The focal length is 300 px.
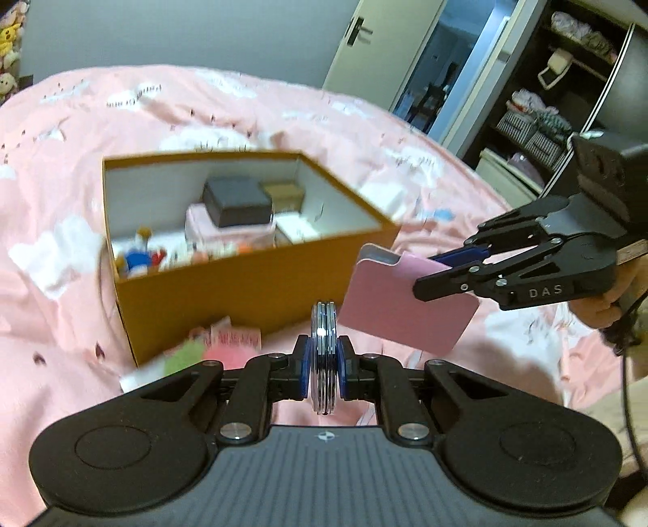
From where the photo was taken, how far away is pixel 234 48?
5.191 feet

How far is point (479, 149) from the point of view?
198.9cm

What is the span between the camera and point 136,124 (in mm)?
512

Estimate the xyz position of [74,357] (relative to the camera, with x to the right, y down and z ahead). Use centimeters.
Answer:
(-22.6, 7.9, 19.1)

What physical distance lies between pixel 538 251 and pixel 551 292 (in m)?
0.033

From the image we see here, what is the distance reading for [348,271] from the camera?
322mm

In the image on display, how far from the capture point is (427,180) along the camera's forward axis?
71.6 cm

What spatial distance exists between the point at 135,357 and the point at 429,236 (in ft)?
1.353

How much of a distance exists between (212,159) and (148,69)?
2.315 ft

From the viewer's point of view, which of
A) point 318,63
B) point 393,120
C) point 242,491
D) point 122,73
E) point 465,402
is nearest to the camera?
point 242,491

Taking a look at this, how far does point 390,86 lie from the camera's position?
2.277 m

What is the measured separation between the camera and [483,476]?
0.132 feet

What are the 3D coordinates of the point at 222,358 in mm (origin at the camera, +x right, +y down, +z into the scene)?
(-75, 63, 200)

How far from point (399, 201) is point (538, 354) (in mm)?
337

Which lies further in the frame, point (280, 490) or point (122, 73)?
point (122, 73)

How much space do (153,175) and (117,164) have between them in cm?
5.1

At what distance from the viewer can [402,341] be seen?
235 millimetres

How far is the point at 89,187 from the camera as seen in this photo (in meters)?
0.320

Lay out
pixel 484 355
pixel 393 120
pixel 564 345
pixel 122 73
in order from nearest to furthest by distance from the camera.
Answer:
pixel 484 355 < pixel 564 345 < pixel 122 73 < pixel 393 120

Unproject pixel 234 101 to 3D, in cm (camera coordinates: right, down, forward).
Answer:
(-26.7, -48.7, 75.0)

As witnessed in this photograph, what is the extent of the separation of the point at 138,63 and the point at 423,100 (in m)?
4.201

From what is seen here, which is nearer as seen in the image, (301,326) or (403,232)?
(301,326)

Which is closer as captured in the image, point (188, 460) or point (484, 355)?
point (188, 460)
